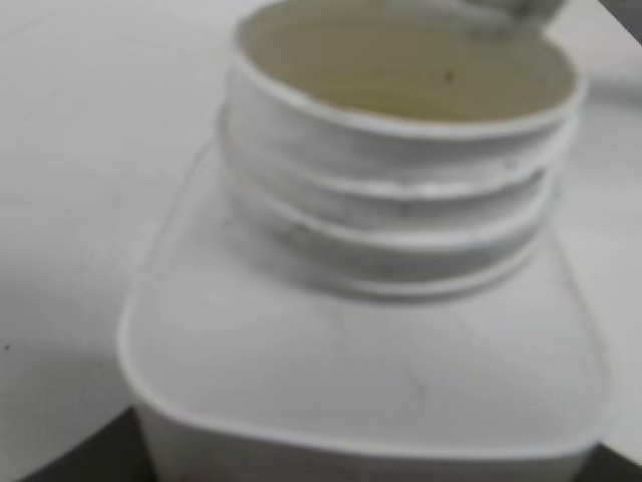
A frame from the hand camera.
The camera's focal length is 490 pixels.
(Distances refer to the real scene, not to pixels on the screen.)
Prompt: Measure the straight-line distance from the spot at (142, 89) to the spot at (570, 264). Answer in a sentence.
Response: The spot at (142, 89) and the spot at (570, 264) sit about 21.9 cm from each other.

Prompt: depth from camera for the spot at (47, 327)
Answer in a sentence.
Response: The depth of the spot at (47, 327) is 15.7 cm.

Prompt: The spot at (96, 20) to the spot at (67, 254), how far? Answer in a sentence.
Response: Between the spot at (96, 20) and the spot at (67, 254), the distance is 19.5 cm.

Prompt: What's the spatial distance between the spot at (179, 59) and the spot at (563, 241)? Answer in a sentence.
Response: Going straight from the spot at (179, 59) to the spot at (563, 241) covers 22.2 cm.

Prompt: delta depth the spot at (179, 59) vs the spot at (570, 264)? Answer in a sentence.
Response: The difference in camera distance, the spot at (179, 59) minus the spot at (570, 264), is 8.4 cm.

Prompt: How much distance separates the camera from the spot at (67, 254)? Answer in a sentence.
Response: Relative to the camera, the spot at (67, 254) sits at a depth of 17.8 cm.

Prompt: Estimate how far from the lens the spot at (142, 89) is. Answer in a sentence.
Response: From where the picture was taken, the spot at (142, 89) is about 25.8 cm away.

